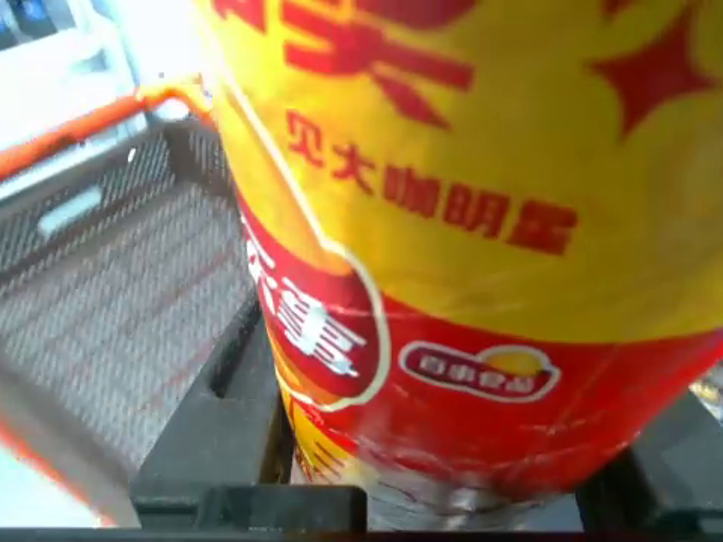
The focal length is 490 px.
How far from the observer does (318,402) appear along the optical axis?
67 mm

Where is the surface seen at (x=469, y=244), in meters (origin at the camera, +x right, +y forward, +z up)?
(0.009, 0.042, 0.002)

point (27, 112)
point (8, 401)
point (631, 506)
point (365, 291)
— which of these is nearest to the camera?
point (365, 291)

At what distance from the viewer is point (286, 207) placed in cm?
4.8

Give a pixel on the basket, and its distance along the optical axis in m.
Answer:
(64, 286), 0.546 m

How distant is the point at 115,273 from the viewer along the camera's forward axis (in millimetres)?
560

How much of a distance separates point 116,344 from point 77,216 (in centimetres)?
15.4

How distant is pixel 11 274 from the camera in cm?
52.6

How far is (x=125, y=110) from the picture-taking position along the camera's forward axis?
59.7 centimetres

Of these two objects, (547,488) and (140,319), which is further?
(140,319)

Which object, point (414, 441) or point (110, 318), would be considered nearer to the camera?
point (414, 441)

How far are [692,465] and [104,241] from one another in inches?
24.19

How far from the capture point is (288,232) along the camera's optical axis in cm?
5.0

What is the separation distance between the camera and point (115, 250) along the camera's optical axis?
57.5cm

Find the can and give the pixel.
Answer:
(502, 226)

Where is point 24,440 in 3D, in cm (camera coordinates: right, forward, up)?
(-24.4, 37.0, -12.3)

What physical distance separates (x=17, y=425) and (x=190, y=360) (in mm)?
159

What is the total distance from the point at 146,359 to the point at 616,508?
504 mm

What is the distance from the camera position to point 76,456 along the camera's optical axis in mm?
376
